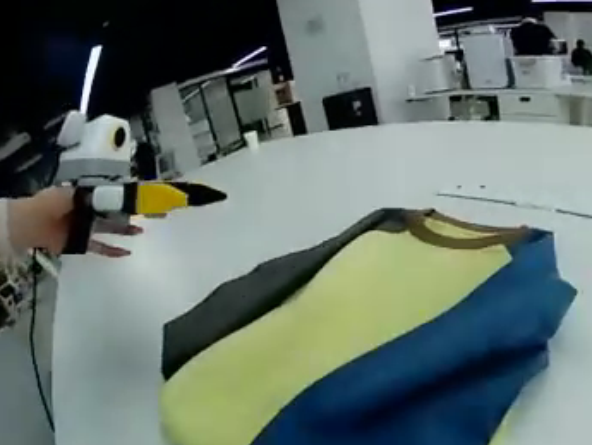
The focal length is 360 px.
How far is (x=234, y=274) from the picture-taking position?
443 millimetres

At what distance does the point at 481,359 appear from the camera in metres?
0.167

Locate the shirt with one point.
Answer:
[361, 354]

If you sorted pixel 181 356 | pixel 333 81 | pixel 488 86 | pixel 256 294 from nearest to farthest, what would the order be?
pixel 181 356
pixel 256 294
pixel 488 86
pixel 333 81

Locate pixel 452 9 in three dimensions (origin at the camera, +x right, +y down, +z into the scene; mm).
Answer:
(2164, -3617, 4791)

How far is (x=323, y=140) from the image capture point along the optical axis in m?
1.312

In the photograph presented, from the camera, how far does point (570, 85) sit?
1951 millimetres

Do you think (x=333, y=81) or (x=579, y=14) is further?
(x=579, y=14)

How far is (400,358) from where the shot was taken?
6.91 inches

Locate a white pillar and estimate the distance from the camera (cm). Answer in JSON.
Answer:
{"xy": [361, 19], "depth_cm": 247.9}

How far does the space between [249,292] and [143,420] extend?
154 millimetres

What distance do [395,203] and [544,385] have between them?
1.178 feet

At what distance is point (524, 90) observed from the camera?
1811mm

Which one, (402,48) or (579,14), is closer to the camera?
(402,48)

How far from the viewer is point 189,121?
5990 mm

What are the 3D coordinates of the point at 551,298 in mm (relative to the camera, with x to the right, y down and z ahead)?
(153, 41, 175)

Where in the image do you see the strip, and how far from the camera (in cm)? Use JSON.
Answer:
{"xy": [541, 207], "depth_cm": 35.7}

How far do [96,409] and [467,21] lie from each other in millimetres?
6489

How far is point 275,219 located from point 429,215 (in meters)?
0.262

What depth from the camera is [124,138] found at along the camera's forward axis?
0.361 meters
